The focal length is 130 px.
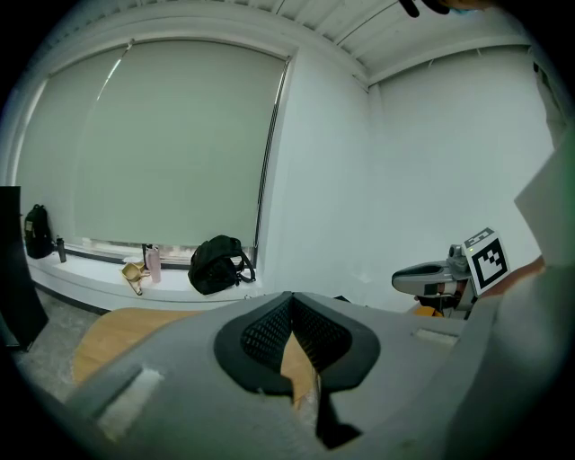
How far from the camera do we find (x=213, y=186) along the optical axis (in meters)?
0.899

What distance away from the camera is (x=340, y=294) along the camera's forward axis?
140.0cm

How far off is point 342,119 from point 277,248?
1282 millimetres

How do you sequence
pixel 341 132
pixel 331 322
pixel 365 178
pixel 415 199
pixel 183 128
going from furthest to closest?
1. pixel 365 178
2. pixel 341 132
3. pixel 415 199
4. pixel 183 128
5. pixel 331 322

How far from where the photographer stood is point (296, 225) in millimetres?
991

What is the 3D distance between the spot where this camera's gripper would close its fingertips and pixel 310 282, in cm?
114.3

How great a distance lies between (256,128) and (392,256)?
1623 millimetres

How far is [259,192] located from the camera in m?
1.062

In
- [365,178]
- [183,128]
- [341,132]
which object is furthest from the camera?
[365,178]

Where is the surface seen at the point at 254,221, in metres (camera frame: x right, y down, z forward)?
(-0.287, -0.052, 1.092)

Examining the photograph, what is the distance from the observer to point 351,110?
104.1 centimetres

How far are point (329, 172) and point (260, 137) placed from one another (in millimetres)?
625

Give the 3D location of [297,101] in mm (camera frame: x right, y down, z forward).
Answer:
(62, -959, 813)

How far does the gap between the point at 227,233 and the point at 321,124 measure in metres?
1.153

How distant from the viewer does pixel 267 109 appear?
93.1cm

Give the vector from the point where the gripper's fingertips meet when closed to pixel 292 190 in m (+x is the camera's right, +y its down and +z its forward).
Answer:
(0.011, -0.318, 0.816)

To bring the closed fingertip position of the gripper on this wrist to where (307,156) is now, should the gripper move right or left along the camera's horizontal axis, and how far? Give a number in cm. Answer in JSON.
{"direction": "right", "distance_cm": 12.5}

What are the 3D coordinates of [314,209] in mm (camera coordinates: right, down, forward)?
(187, -140, 1031)

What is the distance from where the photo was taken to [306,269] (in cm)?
110.7

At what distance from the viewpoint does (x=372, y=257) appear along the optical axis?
4.070ft

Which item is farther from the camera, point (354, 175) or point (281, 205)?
point (354, 175)

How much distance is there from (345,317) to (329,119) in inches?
53.41

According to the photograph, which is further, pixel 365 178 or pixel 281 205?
pixel 365 178

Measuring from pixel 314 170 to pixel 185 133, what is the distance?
1.007 metres

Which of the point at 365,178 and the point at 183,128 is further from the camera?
the point at 365,178

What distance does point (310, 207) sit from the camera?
1.015 meters

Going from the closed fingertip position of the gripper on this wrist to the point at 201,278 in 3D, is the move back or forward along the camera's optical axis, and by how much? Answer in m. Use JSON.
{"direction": "forward", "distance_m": 0.618}
